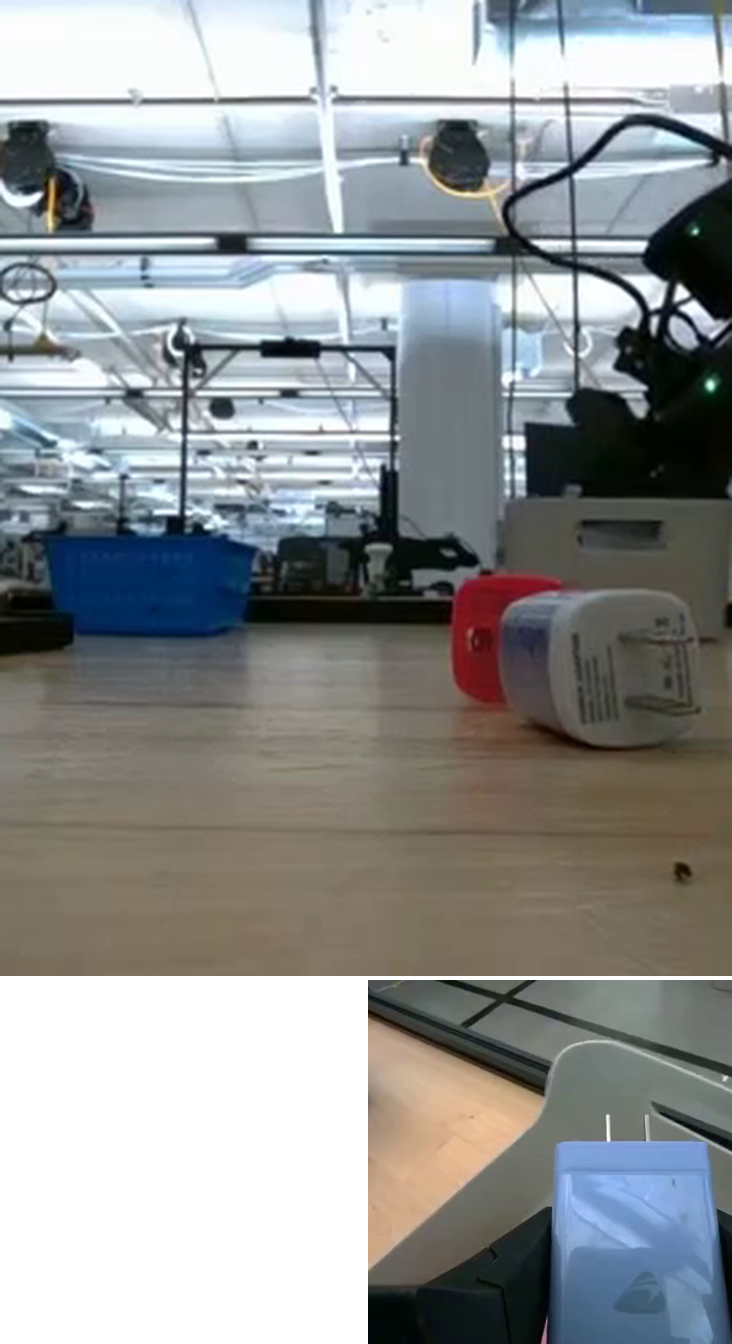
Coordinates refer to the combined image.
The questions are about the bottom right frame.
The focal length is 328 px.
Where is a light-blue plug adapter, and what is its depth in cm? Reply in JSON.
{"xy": [634, 1234], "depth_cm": 8.4}
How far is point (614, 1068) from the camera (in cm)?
15.4
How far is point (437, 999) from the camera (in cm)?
195.9
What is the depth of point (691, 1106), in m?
0.151
